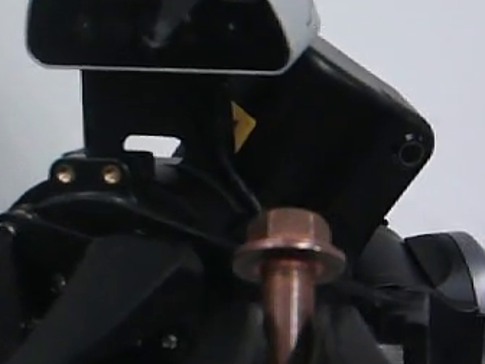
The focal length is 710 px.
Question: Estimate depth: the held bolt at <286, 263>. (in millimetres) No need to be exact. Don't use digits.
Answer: One hundred twelve millimetres.

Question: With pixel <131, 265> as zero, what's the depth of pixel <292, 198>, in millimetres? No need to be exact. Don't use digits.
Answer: Seventy-six millimetres.

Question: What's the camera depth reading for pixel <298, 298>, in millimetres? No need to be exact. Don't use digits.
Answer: One hundred eight millimetres.

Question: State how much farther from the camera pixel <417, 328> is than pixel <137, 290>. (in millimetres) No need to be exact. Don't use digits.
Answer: Forty-five millimetres.

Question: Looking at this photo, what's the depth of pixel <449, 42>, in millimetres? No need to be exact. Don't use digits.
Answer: Five hundred sixty-four millimetres.

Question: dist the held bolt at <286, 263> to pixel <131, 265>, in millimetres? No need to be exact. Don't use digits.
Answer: Forty-six millimetres.

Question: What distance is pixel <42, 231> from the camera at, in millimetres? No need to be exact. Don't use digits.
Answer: One hundred sixty-four millimetres.

